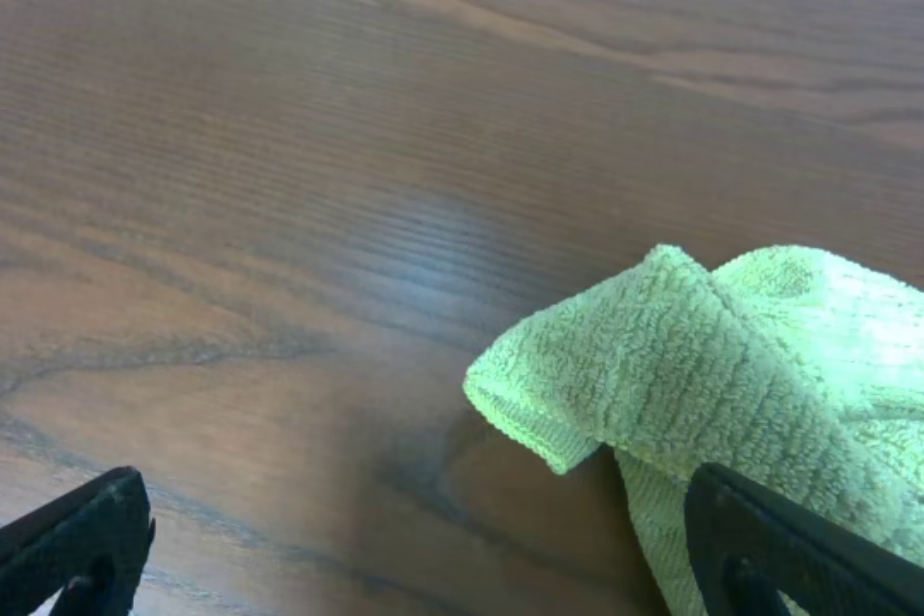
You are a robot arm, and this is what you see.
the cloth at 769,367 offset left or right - right: 0.080 m
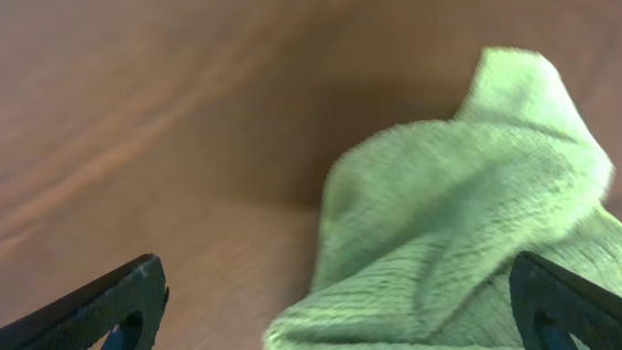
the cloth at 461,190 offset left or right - right: 0.063 m
